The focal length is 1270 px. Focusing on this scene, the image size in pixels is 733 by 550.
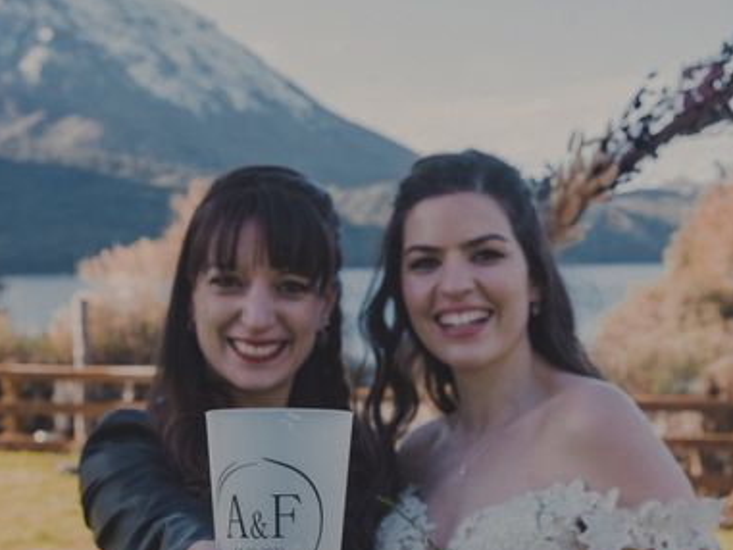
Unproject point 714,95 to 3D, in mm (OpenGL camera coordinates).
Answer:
(886, 458, -3233)

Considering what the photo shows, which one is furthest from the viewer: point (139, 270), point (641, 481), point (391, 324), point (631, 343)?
point (139, 270)

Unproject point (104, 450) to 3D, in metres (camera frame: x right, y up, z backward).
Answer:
(-0.47, -0.31, -2.27)

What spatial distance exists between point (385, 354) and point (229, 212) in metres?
0.73

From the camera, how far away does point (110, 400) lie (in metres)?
15.4

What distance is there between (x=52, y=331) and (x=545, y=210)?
15.5 m

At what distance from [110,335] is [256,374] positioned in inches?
611

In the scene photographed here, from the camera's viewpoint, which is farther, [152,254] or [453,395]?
[152,254]

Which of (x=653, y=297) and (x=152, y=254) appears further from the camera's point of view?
(x=152, y=254)

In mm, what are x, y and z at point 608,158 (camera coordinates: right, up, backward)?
(627, 301, -3286)

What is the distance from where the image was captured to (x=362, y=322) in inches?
116

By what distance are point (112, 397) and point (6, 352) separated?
7.15 ft

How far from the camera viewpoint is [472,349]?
254cm

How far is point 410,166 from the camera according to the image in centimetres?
275

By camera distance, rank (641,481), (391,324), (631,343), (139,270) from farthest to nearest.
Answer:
(139,270), (631,343), (391,324), (641,481)

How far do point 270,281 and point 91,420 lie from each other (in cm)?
1332

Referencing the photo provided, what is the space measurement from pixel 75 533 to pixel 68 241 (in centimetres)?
5921

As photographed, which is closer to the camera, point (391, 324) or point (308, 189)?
point (308, 189)

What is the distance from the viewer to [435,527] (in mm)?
2537

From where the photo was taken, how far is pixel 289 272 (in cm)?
239

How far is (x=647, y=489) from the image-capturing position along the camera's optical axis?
2298 mm

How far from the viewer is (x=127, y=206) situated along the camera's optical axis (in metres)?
76.4

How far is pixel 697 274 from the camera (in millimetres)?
16189
